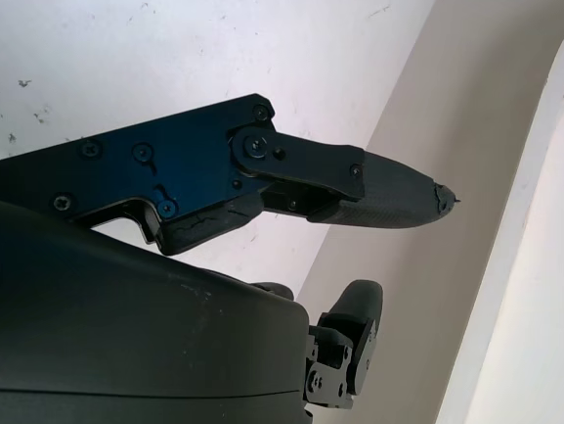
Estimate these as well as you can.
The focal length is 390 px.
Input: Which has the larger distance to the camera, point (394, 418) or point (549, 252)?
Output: point (549, 252)
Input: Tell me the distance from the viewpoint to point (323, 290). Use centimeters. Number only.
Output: 57.3
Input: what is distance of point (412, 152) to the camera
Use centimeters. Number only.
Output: 63.3
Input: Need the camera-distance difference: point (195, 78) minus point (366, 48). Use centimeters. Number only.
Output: -23.4
